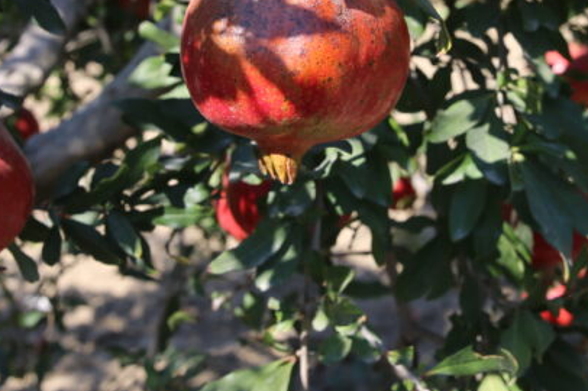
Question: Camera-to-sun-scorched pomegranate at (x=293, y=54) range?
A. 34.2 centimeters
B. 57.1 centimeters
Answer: B

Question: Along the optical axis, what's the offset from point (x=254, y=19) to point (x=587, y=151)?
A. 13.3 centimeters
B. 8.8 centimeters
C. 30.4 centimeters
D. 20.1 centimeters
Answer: D

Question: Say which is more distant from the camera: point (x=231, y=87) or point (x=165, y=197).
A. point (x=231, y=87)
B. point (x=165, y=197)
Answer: B

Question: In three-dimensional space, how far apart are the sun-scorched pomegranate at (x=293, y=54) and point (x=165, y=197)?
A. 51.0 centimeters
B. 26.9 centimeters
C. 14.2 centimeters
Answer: B

